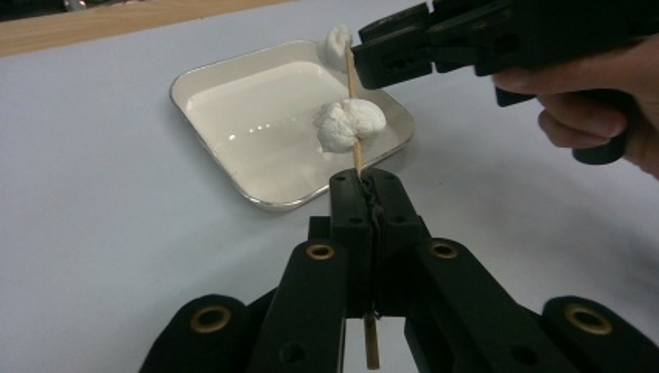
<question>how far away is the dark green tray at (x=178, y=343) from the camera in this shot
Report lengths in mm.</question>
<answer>dark green tray not visible</answer>
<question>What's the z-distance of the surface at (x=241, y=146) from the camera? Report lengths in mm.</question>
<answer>249</answer>
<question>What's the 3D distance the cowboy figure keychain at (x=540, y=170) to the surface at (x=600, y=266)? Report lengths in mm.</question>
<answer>can't see any cowboy figure keychain</answer>
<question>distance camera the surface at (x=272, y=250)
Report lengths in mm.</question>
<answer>205</answer>
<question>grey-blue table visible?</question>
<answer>yep</answer>
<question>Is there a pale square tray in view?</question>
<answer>yep</answer>
